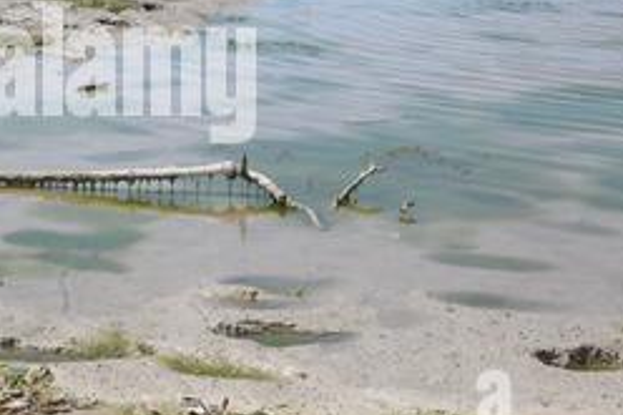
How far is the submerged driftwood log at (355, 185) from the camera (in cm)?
642.2
